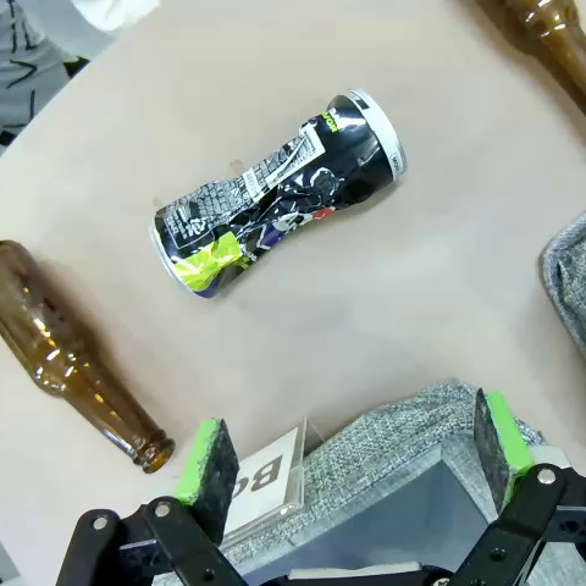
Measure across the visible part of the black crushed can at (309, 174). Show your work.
Real size ≈ 13.1 cm
Edge pixels: (164, 267), (390, 123)
Size in pixels = √((390 - 164)² + (267 - 123)²) = 268 px
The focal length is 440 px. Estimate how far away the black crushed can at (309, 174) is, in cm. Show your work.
Depth = focal length × real size / size in pixels = 440 × 13.1 / 268 = 21.5 cm
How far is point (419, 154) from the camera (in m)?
0.249
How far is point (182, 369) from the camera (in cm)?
25.7
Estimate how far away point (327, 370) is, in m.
0.245
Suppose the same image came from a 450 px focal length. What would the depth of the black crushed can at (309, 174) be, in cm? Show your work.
Depth = focal length × real size / size in pixels = 450 × 13.1 / 268 = 22.0 cm
